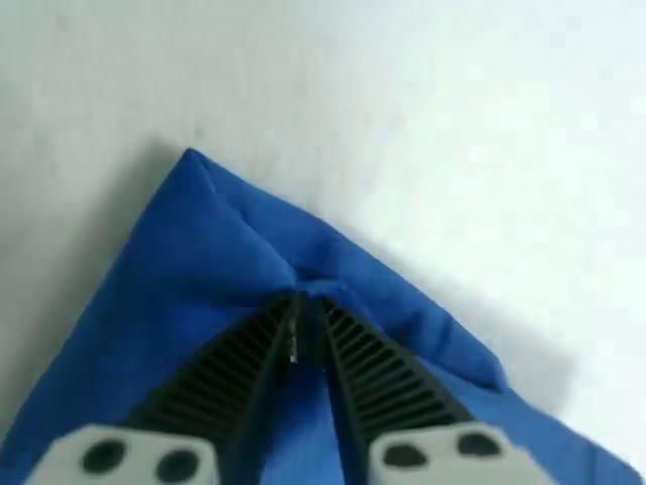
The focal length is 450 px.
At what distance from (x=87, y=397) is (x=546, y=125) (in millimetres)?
159

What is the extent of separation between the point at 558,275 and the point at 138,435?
0.440 feet

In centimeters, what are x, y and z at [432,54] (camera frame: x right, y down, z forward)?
(3.0, -5.6, 13.4)

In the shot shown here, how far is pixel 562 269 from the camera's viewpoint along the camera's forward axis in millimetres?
152

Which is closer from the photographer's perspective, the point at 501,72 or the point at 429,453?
the point at 429,453

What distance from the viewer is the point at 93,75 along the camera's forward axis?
12.9 cm

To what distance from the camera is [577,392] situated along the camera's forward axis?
164 mm

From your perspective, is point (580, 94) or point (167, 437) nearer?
point (167, 437)

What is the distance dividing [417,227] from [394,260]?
0.042 ft

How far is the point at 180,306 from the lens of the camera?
0.132 meters

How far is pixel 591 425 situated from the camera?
0.168 meters

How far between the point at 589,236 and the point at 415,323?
6.5 cm

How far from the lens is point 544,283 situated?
15.3 cm

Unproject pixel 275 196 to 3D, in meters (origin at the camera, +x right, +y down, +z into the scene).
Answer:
(-0.016, -0.013, 0.131)

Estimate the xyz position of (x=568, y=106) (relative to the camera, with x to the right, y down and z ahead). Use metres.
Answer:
(0.073, -0.042, 0.140)

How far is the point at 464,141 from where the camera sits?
5.53 inches

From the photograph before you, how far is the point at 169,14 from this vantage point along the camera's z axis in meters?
0.127

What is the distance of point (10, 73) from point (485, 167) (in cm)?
14.1

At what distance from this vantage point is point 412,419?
85 millimetres

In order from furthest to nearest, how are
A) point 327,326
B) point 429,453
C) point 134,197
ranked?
point 134,197 → point 327,326 → point 429,453

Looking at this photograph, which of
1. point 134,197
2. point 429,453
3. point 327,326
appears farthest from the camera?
point 134,197

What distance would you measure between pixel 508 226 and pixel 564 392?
66 millimetres

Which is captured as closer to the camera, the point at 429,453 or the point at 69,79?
the point at 429,453
